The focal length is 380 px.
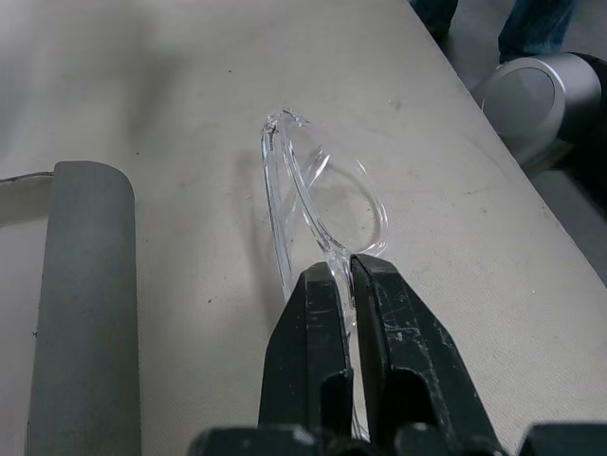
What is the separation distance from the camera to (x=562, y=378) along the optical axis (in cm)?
11.3

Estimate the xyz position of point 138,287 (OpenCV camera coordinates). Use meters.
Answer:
(-0.060, 0.021, 0.135)

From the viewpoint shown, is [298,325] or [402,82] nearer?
[298,325]

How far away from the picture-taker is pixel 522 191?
139mm

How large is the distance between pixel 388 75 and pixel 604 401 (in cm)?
14.2

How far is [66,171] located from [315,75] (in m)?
0.108

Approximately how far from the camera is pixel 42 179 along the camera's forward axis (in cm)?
15.2

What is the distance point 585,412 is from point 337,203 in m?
0.102

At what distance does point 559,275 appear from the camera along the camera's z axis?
0.126 m

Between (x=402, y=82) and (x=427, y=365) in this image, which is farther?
(x=402, y=82)

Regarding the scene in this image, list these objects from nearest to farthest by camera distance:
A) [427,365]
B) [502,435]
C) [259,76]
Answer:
[427,365], [502,435], [259,76]

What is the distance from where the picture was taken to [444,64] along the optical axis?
0.545ft

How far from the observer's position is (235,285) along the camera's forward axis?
13.2cm

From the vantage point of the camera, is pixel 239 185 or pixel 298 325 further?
pixel 239 185

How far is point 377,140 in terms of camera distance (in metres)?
0.153

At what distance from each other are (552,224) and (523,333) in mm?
43

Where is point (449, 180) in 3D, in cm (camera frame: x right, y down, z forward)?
(5.6, -1.9, 14.4)

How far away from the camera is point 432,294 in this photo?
4.99 inches

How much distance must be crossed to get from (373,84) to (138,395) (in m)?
0.149

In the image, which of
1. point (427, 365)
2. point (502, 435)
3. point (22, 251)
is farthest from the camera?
point (22, 251)

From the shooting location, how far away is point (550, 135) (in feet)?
0.993

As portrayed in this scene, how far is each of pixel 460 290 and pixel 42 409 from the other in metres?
0.128

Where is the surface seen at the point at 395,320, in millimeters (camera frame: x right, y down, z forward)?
(17, 17, 69)
